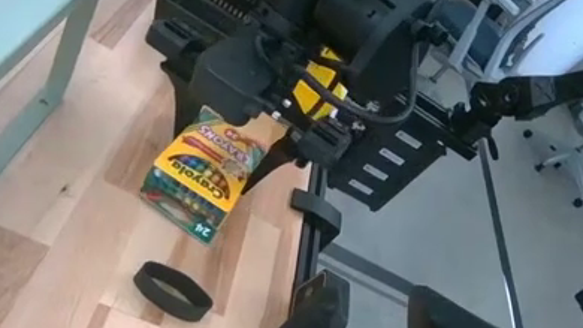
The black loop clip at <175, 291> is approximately 2.9 centimeters in width.
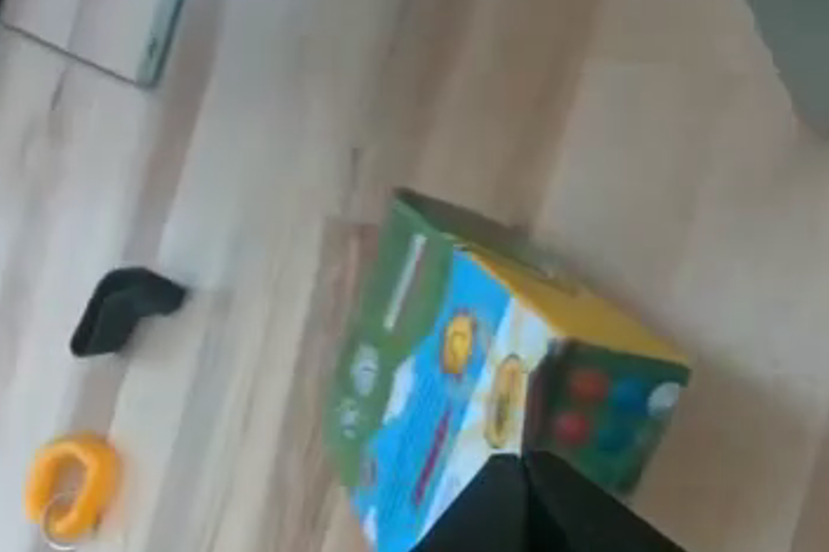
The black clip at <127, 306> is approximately 2.3 centimeters in width.
